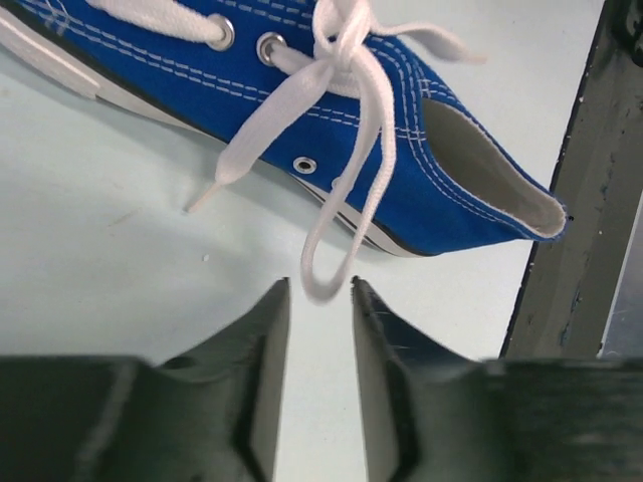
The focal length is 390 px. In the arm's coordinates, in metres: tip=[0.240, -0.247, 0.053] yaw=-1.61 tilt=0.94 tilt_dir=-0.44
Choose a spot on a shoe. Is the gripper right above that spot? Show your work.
Shoe: at (299, 82)
Where the gripper would land: (278, 277)
Gap right in the image: about -0.019 m, after correcting for the viewing angle (in raw pixels, the point is right of the landing spot)
Gap up in the image: about 0.067 m
Image right, in the arm's axes = (cos(yaw), sin(yaw)) = (cos(-1.61), sin(-1.61)) = (-0.039, -0.999)
Image up, in the arm's axes = (-sin(yaw), cos(yaw)) = (0.999, -0.039)
Move = gap right * image right + gap up * image up = -0.019 * (-0.039, -0.999) + 0.067 * (0.999, -0.039) = (0.068, 0.016) m
Goal = tip + move = (0.240, -0.247) + (0.068, 0.016) = (0.308, -0.231) m
Length of the move = sqrt(0.068^2 + 0.016^2) = 0.070 m
Lined up (within 0.02 m)? 0.070 >= 0.02, so no
